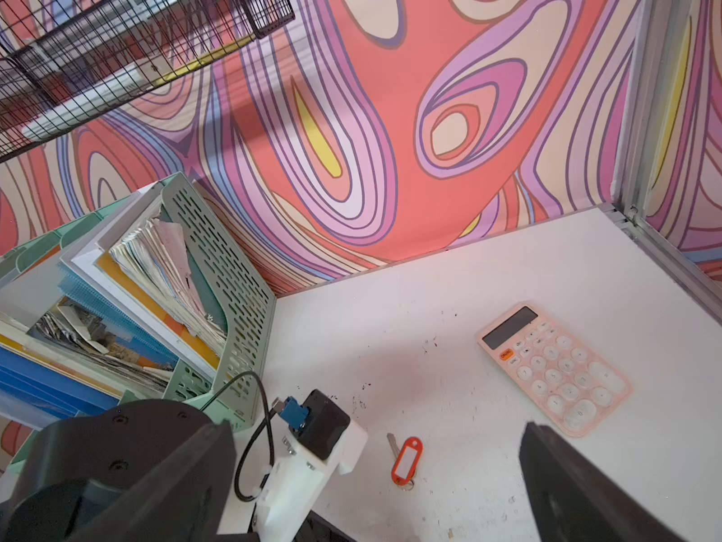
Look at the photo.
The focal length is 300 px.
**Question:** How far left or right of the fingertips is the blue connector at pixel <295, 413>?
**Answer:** 6.5 centimetres left

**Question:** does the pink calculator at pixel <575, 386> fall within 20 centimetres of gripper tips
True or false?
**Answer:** False

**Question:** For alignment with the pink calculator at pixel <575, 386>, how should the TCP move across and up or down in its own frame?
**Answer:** 20.5 centimetres right / 16.0 centimetres down

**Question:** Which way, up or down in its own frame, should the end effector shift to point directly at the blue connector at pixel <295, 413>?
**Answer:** Down

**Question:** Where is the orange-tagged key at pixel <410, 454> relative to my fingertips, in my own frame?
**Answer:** 3.0 centimetres right / 23.6 centimetres down / 15.6 centimetres forward

